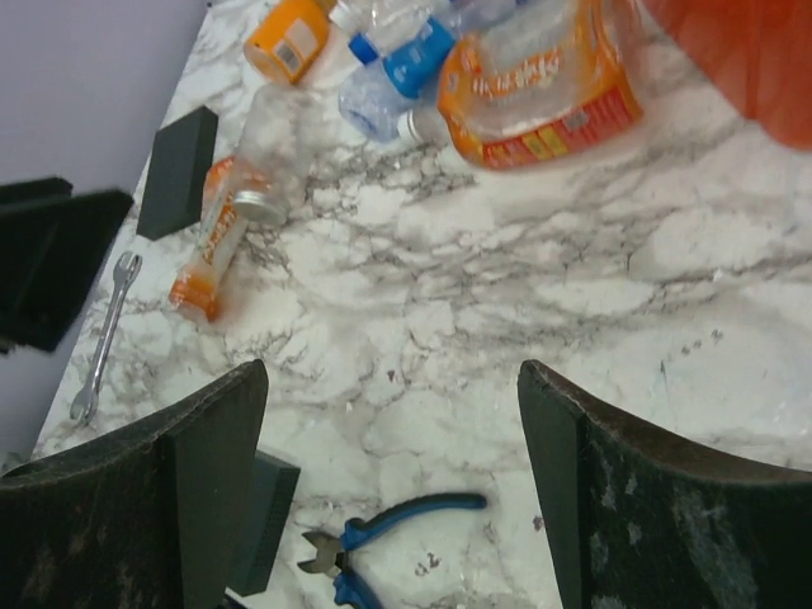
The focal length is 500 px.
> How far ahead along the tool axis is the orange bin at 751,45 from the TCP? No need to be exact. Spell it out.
One hundred ninety-three millimetres
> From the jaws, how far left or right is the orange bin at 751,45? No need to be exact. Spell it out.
One hundred eighty-eight millimetres to the right
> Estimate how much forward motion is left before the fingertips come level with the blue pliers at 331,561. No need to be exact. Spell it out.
Nine millimetres
